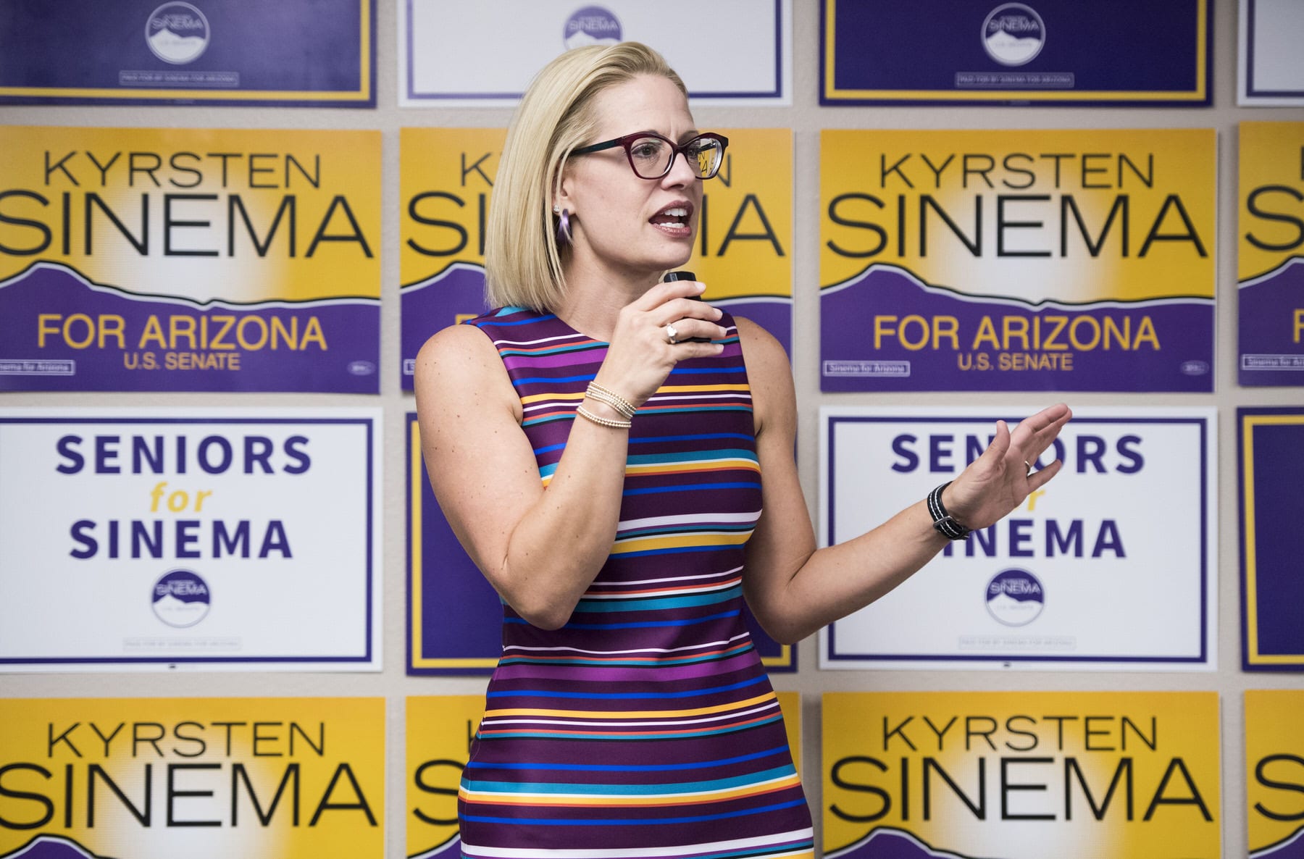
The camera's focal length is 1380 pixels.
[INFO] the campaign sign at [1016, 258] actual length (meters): 0.518
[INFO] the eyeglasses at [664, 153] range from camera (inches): 53.0
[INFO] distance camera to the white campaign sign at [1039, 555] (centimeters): 183.0
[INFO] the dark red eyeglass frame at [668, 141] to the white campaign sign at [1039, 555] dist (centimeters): 82.6
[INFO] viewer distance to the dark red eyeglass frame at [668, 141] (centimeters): 134.6
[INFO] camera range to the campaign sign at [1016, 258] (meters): 1.836
